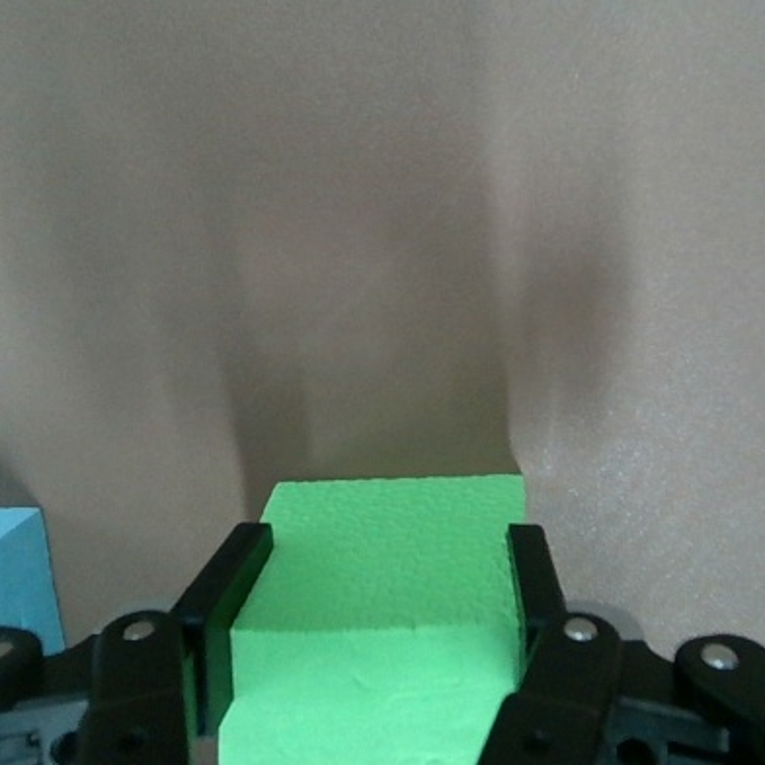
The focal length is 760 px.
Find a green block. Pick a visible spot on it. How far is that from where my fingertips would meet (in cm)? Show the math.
Where the fingertips would meet: pixel (386, 590), depth ≈ 16.4 cm
Green block: pixel (377, 623), depth ≈ 12.7 cm
Ahead = object depth - fingertip depth = 12.7 - 16.4 = -3.7 cm
Right of the fingertips ≈ 0.1 cm
Down from the fingertips ≈ -0.8 cm
Distance = √(ahead² + right² + down²) = √((-3.7)² + 0.1² + (-0.8)²) = 3.8 cm
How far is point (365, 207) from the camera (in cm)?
17.3
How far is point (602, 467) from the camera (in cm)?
18.0
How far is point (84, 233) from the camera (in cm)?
17.9
